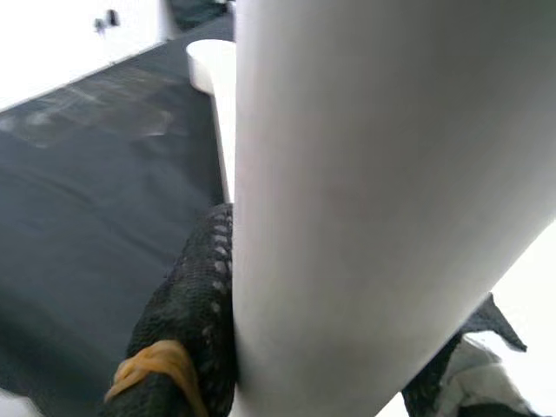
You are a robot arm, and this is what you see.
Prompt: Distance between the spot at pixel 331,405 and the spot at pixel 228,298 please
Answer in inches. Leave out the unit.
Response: 1.1

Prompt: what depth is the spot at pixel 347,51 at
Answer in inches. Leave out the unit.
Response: 1.4

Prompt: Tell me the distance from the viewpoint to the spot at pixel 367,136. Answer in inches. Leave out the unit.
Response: 1.6

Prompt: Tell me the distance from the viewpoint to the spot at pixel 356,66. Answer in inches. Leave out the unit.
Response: 1.4

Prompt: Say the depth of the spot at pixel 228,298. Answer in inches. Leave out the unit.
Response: 2.4

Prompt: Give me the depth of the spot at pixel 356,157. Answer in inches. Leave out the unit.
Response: 1.7

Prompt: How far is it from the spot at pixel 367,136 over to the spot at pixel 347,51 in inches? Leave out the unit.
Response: 0.4

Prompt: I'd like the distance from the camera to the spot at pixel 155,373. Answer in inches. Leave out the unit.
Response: 2.3

